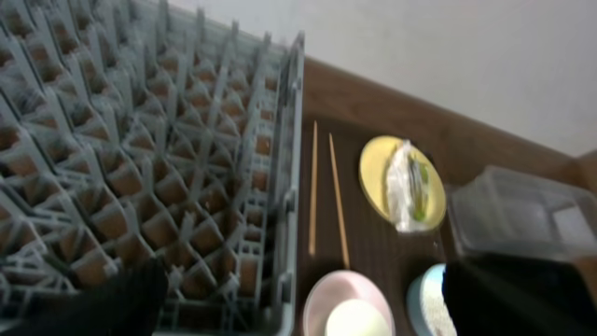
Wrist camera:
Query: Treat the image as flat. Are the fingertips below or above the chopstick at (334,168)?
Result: Below
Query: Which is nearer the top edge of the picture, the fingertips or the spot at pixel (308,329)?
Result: The fingertips
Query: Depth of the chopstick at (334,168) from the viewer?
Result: 20.3 inches
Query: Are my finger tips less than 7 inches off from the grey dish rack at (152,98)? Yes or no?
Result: No
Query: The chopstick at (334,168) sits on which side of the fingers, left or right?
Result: Right
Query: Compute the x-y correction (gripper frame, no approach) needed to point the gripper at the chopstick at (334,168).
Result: Right 2.2 inches, down 6.1 inches
